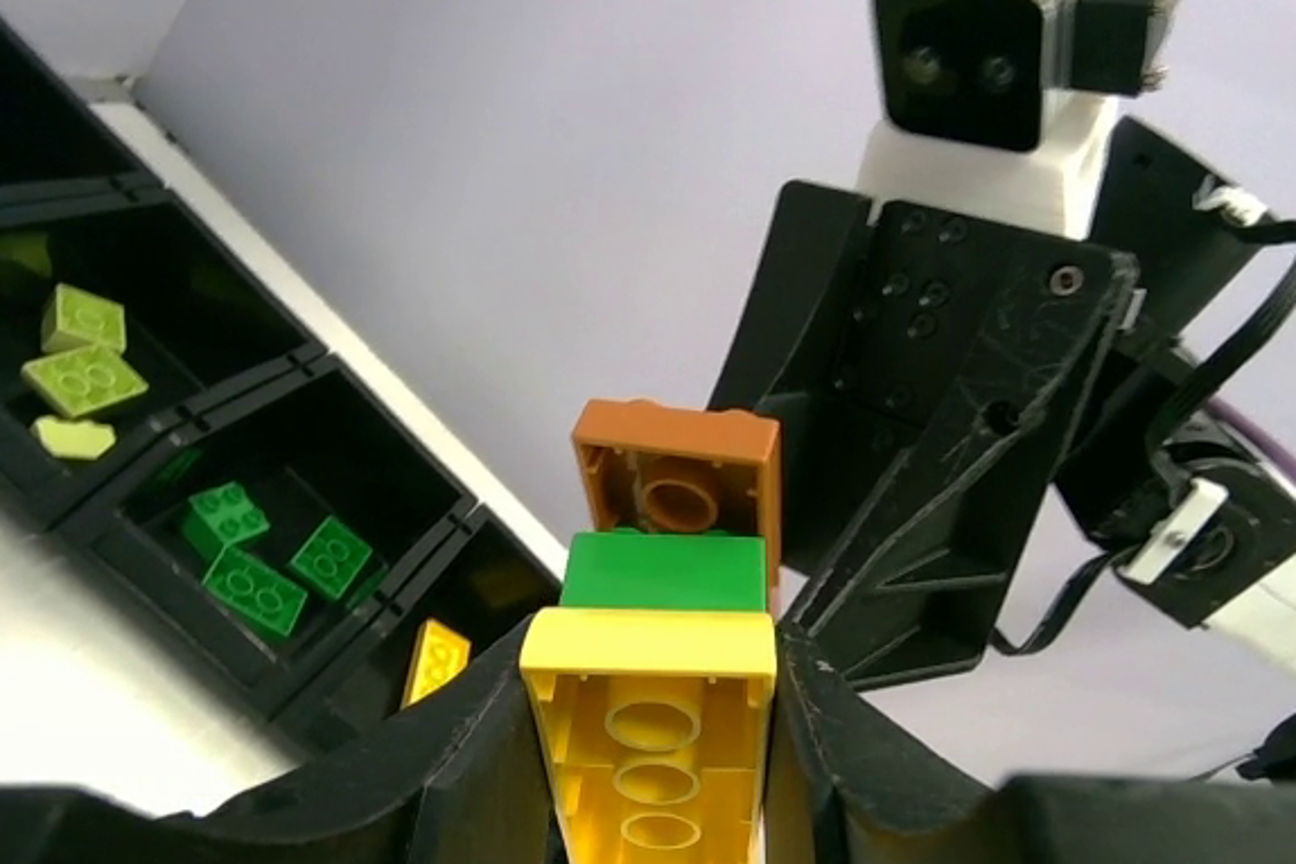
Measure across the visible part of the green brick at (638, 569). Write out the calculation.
Actual size ≈ 2.9 cm
Edge pixels: (568, 568), (765, 573)
Size in the image = √((765 − 568)² + (573 − 568)²) = 197 px
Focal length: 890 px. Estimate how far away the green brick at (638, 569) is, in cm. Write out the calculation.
Distance from the camera = focal length × actual size ÷ size in the image = 890 × 2.9 ÷ 197 = 13.1 cm
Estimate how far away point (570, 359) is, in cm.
70.3
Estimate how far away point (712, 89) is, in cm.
60.7
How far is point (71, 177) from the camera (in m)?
0.468
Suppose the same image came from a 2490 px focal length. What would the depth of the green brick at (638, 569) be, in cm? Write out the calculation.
Distance from the camera = focal length × actual size ÷ size in the image = 2490 × 2.9 ÷ 197 = 36.7 cm
